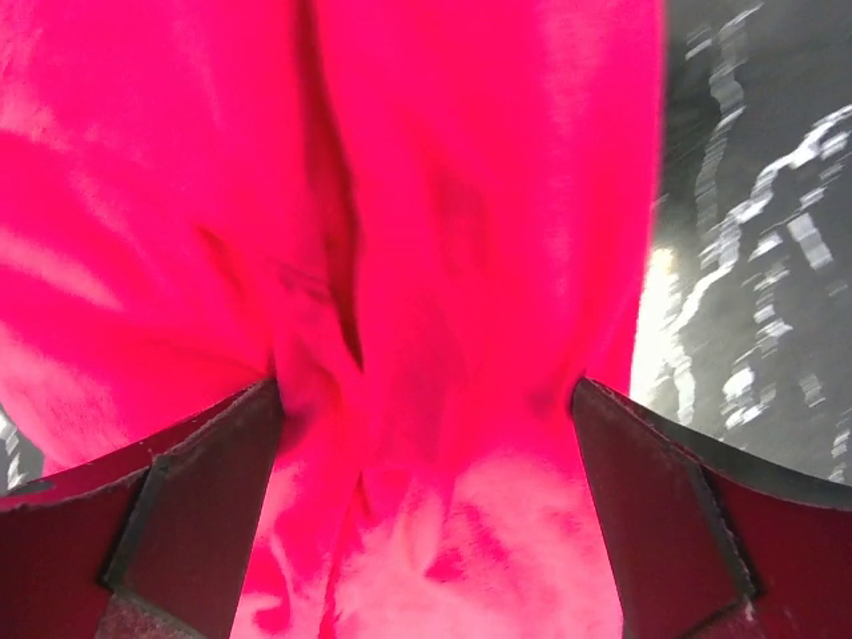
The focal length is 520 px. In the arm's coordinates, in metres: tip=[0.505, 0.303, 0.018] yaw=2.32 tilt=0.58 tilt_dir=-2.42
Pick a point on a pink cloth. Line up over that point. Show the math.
Pink cloth: at (377, 203)
Where the gripper would land: (425, 393)
Gap right in the image ≈ -0.010 m
Gap up in the image ≈ 0.053 m
Image right, in the arm's axes = (cos(yaw), sin(yaw)) = (cos(2.32), sin(2.32)) = (-0.681, 0.732)
Image up, in the arm's axes = (-sin(yaw), cos(yaw)) = (-0.732, -0.681)
Move = gap right × image right + gap up × image up = -0.010 × (-0.681, 0.732) + 0.053 × (-0.732, -0.681) = (-0.032, -0.043) m
Target = tip + move = (0.505, 0.303) + (-0.032, -0.043) = (0.473, 0.260) m
Distance to move = √((-0.032)² + (-0.043)²) = 0.054 m
Already lined up (within 0.02 m)? 0.054 ≥ 0.02, so no
